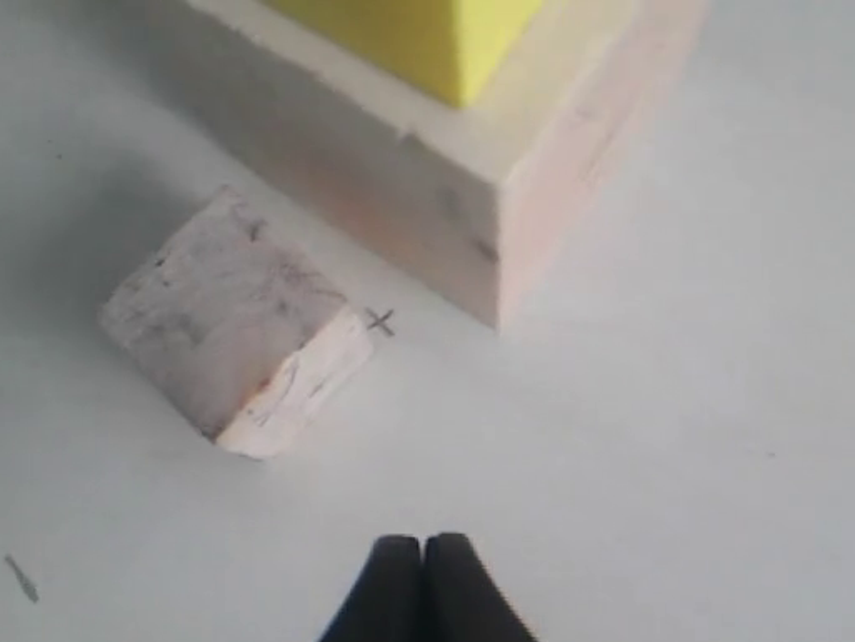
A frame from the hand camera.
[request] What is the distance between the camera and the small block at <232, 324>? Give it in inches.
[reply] 6.5
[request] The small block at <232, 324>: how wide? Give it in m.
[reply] 0.051
